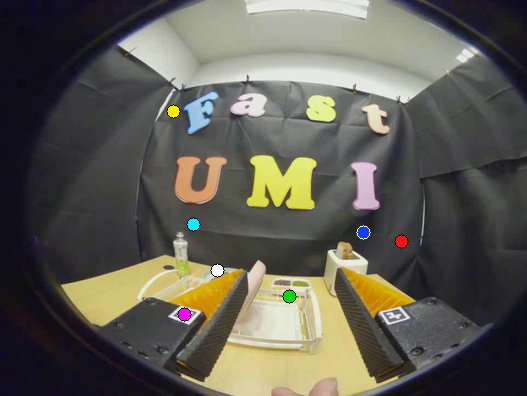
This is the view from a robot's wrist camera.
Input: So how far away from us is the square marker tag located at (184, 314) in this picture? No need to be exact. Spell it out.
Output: six centimetres
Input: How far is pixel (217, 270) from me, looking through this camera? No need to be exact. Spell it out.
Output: seventy-three centimetres
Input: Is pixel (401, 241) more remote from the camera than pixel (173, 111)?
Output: no
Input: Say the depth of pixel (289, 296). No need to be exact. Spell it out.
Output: forty-nine centimetres
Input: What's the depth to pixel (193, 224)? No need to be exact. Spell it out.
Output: ninety-one centimetres
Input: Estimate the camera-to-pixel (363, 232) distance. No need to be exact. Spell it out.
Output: eighty-one centimetres
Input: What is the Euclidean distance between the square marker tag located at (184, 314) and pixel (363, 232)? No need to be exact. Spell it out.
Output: ninety-five centimetres
